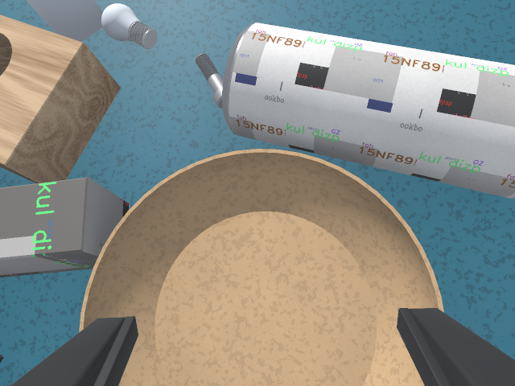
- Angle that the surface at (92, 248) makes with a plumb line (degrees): 0
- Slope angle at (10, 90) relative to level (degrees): 0
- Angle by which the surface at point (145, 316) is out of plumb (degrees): 51
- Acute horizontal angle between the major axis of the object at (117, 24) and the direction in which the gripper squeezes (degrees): 37
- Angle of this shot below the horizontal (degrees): 70
